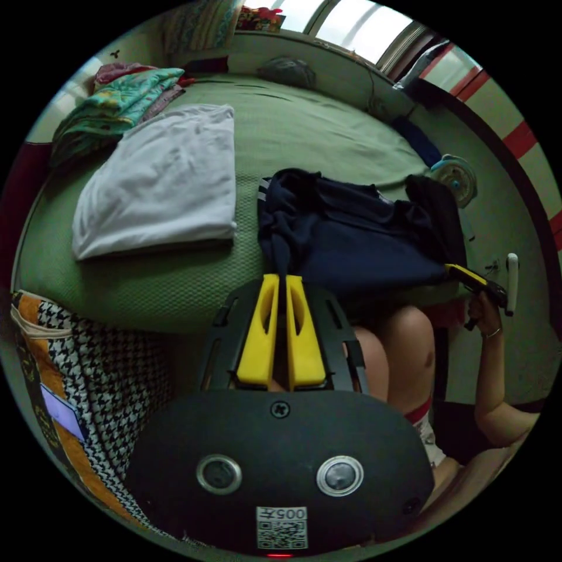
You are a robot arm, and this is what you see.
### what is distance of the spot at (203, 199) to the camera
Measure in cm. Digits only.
24.5

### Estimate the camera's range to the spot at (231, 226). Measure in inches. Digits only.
10.0

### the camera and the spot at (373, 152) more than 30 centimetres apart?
yes

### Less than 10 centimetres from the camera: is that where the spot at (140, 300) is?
no

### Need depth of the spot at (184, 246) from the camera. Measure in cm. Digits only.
24.1

